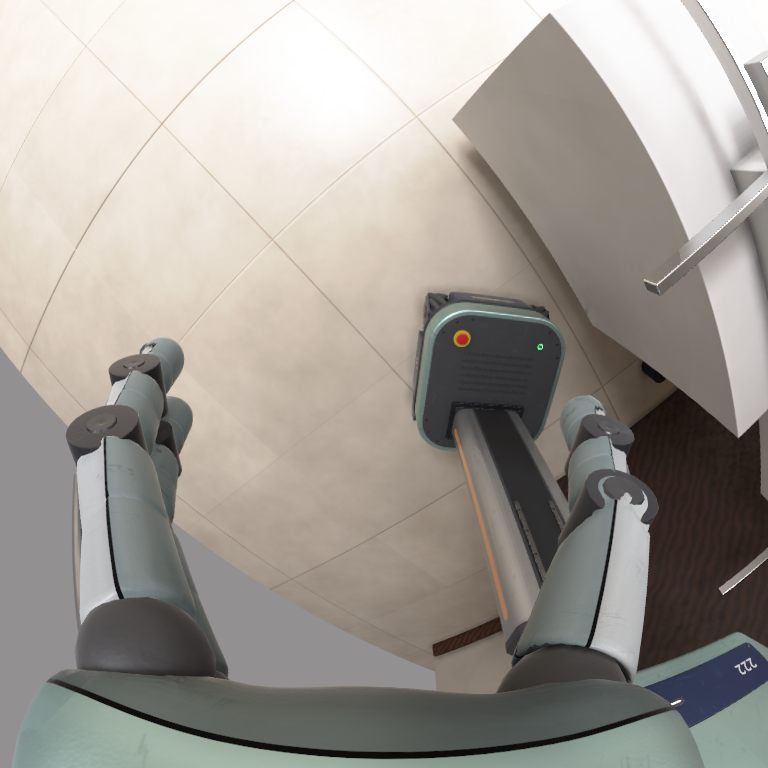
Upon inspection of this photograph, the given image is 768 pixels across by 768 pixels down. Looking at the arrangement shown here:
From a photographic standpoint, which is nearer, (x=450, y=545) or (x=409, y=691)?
(x=409, y=691)

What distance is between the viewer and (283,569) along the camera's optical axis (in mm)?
1857

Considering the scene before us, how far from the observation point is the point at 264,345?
1.315m

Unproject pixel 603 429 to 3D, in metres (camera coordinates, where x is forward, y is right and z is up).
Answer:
(0.104, 0.066, -0.014)

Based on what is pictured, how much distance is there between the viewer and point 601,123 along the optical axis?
0.376 m

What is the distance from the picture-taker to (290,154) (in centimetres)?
103.6

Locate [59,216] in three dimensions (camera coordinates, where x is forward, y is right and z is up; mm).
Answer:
(1054, -1277, 659)

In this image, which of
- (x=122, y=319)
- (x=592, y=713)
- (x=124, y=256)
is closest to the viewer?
(x=592, y=713)

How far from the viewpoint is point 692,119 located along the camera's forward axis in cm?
30.7

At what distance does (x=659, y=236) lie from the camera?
447mm

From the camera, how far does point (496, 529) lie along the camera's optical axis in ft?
2.310

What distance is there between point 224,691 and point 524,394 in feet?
3.864

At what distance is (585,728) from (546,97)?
0.659 meters

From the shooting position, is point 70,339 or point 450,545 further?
point 450,545

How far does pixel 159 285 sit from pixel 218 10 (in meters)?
1.015

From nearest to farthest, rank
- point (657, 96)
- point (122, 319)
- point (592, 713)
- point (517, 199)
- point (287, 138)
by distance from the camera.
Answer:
1. point (592, 713)
2. point (657, 96)
3. point (517, 199)
4. point (287, 138)
5. point (122, 319)

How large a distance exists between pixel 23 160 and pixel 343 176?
4.638ft

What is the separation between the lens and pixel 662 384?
139.2cm

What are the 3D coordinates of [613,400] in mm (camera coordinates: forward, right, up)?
(1422, 952, -68)

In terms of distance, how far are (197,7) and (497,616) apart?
3.355 meters

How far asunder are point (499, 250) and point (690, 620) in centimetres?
133.5

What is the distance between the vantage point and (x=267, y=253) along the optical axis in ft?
3.854
